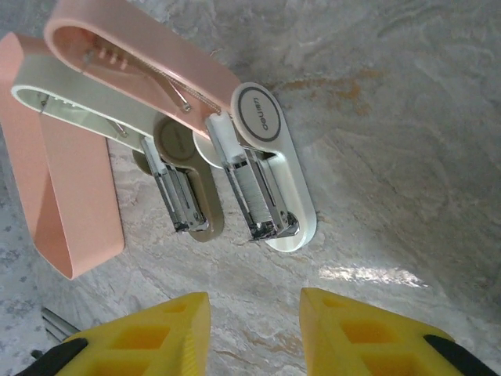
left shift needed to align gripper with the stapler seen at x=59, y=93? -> Yes
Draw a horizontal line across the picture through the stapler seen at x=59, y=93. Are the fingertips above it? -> No
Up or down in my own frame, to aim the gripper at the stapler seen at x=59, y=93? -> up
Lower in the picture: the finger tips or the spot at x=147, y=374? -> The spot at x=147, y=374
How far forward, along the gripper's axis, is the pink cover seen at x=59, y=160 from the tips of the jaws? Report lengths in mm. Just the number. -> 128
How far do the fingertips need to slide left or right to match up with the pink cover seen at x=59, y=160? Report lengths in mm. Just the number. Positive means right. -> -133
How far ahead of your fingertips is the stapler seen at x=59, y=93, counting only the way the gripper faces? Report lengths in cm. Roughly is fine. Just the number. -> 5
